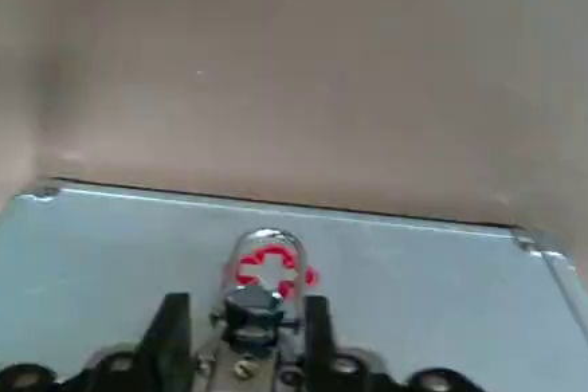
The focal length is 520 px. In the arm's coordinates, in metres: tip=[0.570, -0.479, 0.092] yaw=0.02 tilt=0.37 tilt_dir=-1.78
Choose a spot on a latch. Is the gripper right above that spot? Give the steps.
Latch: pixel (246, 341)
Going straight down, the gripper lands at: (247, 322)
Offset right in the picture ≈ 0.001 m
Offset up in the picture ≈ 0.002 m
Picture right, in the arm's axes = (cos(yaw), sin(yaw)) = (cos(0.02), sin(0.02)) = (1.000, 0.020)
Picture up, in the arm's axes = (-sin(yaw), cos(yaw)) = (-0.020, 1.000)
Move = offset right * picture right + offset up * picture up = 0.001 * (1.000, 0.020) + 0.002 * (-0.020, 1.000) = (0.001, 0.002) m
Goal = tip + move = (0.570, -0.479) + (0.001, 0.002) = (0.571, -0.477) m
Length of the move = sqrt(0.001^2 + 0.002^2) = 0.002 m
Lined up (within 0.02 m)? 0.002 < 0.02, so yes
